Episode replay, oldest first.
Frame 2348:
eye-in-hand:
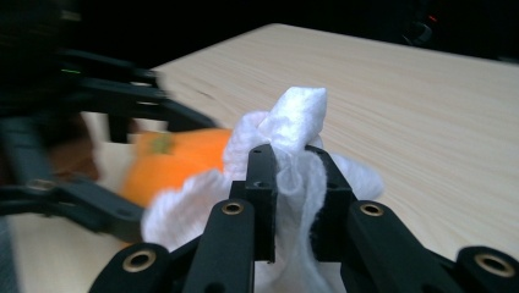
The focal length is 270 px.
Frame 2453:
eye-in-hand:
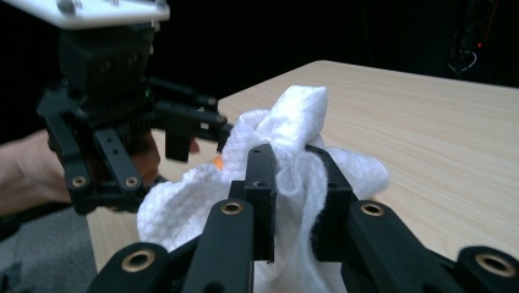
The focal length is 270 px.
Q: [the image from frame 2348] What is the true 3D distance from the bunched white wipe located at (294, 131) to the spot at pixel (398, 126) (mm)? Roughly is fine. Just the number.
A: 251
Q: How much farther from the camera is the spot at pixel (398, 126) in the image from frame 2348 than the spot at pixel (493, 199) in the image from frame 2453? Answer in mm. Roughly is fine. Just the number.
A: 54
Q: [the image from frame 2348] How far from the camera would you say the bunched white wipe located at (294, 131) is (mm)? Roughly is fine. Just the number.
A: 97
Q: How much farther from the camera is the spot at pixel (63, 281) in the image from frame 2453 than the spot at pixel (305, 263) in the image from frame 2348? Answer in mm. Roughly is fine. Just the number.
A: 966
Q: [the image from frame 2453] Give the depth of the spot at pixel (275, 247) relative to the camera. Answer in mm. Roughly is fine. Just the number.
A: 82
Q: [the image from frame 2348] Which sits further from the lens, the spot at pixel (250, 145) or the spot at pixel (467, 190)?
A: spot at pixel (467, 190)
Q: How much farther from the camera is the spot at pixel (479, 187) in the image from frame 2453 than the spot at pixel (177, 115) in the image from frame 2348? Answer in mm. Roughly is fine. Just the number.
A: 92
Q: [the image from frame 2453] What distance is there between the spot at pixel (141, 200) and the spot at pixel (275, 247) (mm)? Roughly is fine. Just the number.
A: 82
